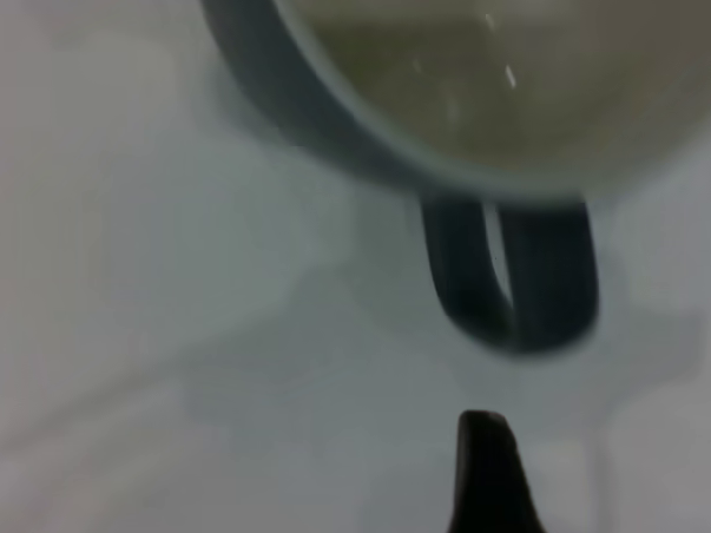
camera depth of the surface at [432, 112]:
8 inches.
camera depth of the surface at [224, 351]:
8 inches.
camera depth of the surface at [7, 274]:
7 inches.
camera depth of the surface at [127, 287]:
8 inches.
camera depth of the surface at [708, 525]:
10 inches.
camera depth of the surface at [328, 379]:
8 inches.
